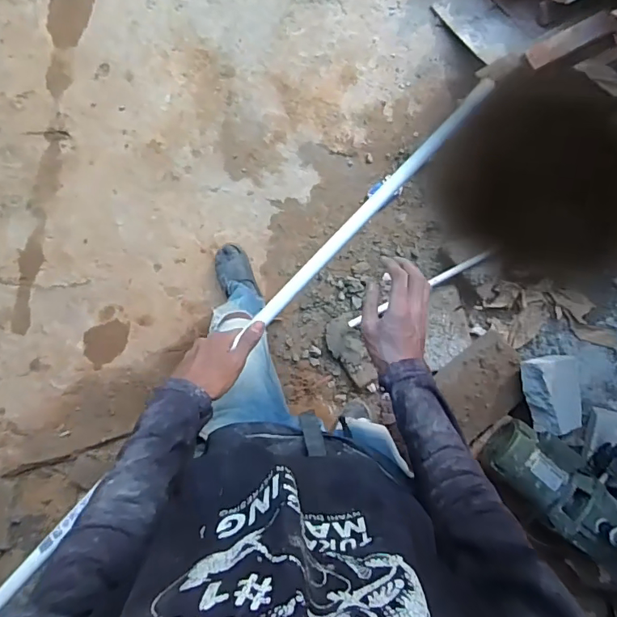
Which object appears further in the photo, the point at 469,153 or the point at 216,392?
the point at 469,153

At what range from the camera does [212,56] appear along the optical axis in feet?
4.716

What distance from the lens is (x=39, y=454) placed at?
1.541 m

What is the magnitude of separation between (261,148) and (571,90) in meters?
0.908

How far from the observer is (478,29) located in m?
1.381

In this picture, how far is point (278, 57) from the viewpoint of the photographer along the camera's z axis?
1.442 metres

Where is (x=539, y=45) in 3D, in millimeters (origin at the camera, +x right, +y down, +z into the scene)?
(627, -714, 1225)

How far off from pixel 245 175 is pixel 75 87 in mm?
566

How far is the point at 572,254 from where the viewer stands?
54.35 inches

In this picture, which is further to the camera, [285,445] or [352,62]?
[352,62]

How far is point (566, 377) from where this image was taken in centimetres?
130.5

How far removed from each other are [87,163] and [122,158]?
0.105 meters

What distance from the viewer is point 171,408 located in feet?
1.799

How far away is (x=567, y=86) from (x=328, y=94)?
685 millimetres

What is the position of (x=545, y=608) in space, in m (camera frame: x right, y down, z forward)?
(0.191, 0.238, 0.398)

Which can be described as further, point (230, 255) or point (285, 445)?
point (230, 255)

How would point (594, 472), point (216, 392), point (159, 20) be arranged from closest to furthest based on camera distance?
point (216, 392) < point (594, 472) < point (159, 20)

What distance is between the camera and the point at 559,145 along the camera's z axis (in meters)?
1.312

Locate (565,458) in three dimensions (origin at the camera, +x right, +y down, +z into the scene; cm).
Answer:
(65.5, 37.5, 122.7)

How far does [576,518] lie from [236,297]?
1.002m

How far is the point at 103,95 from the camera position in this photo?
1.439 m

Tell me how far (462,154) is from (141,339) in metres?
1.120

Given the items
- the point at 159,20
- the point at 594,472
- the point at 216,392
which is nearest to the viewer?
the point at 216,392
